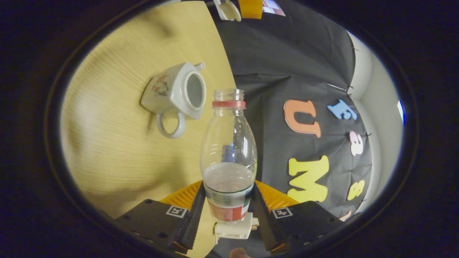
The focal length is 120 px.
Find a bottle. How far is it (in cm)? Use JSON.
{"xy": [228, 148], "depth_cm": 9.5}
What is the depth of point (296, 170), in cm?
57.7
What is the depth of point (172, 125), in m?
0.17
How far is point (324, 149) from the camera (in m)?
0.61
